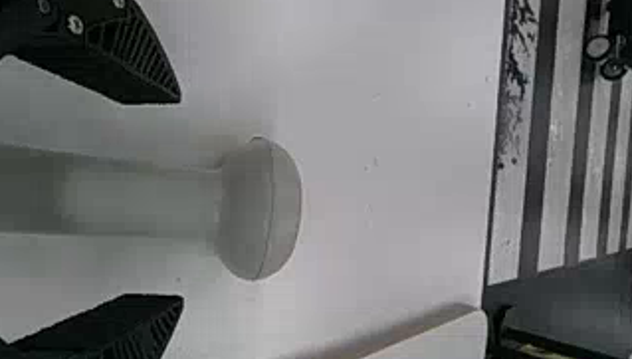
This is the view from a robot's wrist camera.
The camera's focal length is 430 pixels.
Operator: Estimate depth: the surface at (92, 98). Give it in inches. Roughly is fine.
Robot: 8 in
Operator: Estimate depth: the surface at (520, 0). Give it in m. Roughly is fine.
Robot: 2.33 m
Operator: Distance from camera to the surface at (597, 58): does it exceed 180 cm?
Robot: yep
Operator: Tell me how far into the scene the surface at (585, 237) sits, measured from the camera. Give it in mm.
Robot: 3487 mm
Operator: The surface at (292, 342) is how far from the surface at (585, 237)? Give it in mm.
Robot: 3936 mm
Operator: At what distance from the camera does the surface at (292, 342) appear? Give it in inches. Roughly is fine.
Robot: 11 in
